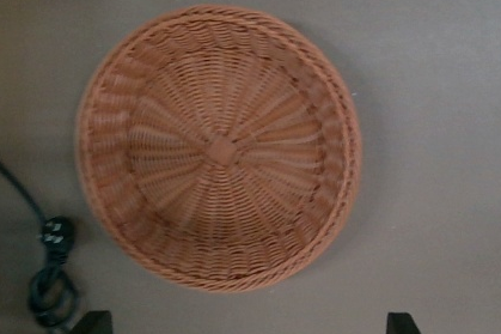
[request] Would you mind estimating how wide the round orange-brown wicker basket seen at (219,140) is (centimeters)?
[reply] Approximately 28.8 cm
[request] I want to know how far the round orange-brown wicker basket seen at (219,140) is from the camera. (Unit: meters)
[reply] Approximately 0.505 m
